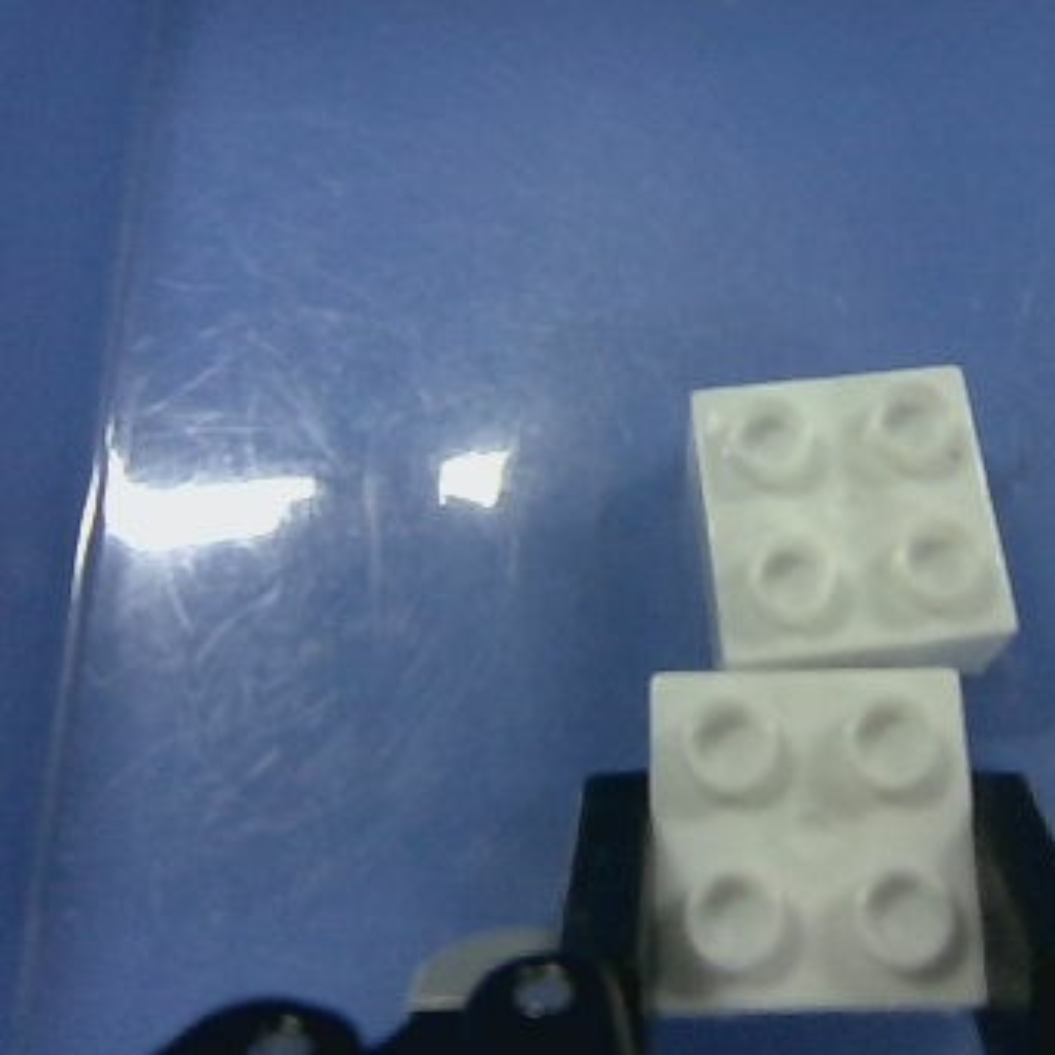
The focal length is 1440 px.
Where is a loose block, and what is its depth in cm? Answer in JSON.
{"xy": [849, 512], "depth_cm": 16.0}
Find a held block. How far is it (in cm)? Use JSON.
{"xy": [815, 827], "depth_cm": 14.2}
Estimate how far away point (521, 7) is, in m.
0.214
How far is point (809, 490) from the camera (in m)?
0.161
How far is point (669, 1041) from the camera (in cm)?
15.3
